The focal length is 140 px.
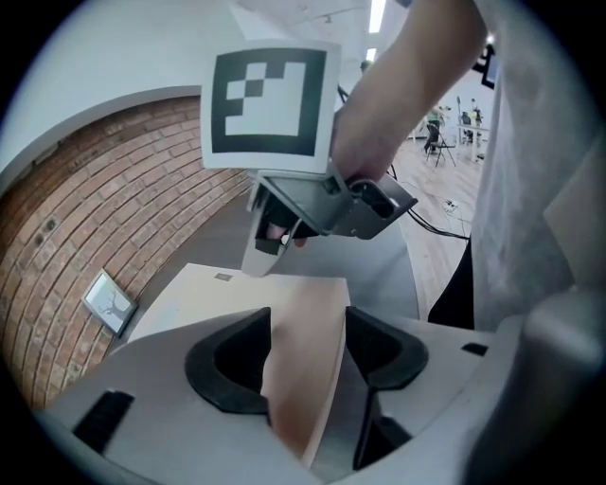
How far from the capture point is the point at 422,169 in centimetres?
198.9

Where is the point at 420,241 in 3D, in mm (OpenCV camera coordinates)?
(947, 3, 985)

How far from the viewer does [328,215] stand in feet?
0.32

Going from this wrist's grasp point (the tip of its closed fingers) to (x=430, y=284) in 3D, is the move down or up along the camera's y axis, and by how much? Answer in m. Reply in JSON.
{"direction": "down", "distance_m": 0.229}

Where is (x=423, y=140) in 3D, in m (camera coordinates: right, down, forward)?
(3.395, -2.878, 2.876)

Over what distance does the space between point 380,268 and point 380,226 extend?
0.256ft

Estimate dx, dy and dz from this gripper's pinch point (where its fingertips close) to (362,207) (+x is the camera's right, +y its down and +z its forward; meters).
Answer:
(0.041, -0.082, 0.006)

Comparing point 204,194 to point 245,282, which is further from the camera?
point 204,194

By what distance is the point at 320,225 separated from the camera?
100 mm

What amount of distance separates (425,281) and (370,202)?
99.8cm

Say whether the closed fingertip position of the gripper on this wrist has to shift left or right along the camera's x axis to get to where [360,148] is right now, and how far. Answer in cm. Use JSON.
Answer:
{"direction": "right", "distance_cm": 3.4}

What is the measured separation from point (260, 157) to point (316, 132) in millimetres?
33

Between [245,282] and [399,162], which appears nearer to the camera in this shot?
[245,282]

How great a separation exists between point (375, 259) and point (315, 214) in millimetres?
138

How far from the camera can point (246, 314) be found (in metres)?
0.06

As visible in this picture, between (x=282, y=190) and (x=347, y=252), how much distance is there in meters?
0.16

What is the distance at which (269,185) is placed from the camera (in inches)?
3.25

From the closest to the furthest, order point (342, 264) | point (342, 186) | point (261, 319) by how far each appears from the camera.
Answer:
1. point (261, 319)
2. point (342, 186)
3. point (342, 264)

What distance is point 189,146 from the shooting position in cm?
52.9

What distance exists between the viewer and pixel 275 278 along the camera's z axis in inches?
5.83

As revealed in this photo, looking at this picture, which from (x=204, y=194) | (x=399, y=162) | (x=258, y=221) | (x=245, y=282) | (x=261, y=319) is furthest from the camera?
(x=399, y=162)

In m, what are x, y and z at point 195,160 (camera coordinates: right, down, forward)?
(-0.567, -0.414, 0.572)

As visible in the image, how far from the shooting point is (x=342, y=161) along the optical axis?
98mm

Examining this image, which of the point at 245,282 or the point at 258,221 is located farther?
the point at 245,282

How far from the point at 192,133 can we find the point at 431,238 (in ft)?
5.89

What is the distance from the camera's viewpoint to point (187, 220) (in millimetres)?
558

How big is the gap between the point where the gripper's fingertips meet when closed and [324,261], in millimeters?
109
